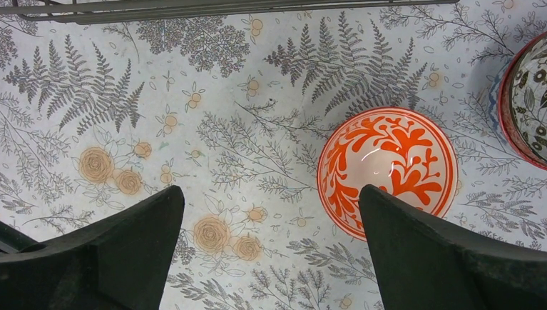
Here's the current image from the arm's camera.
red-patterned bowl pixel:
(389, 172)
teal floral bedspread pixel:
Not in frame
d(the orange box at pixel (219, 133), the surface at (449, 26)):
Not visible
